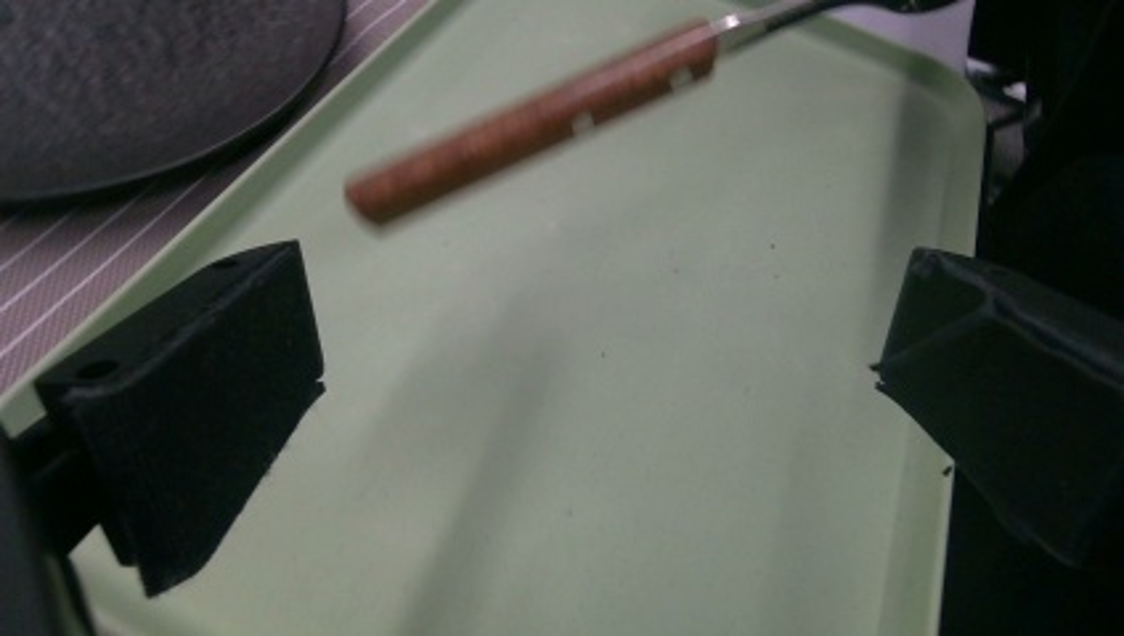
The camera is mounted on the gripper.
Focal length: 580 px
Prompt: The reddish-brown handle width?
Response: 1.2 cm

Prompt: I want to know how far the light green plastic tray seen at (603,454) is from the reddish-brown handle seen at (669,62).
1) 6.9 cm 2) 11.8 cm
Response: 2

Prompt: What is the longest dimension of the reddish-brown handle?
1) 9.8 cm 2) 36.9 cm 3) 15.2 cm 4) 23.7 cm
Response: 1

